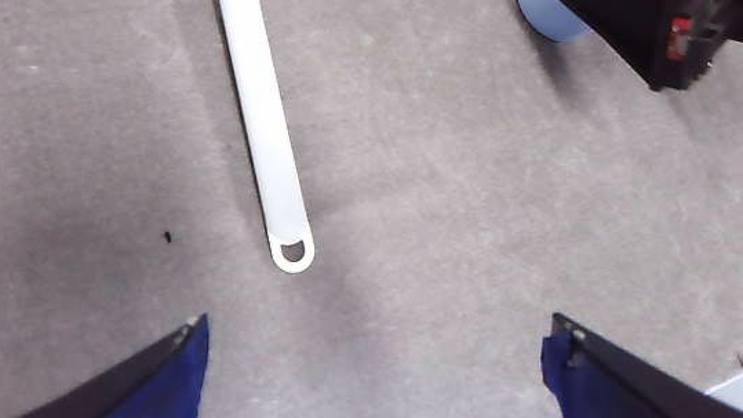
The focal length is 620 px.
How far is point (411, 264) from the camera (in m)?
0.305
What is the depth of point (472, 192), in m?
0.334
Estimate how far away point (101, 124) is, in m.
0.277
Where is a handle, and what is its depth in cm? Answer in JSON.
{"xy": [287, 222], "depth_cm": 28.1}
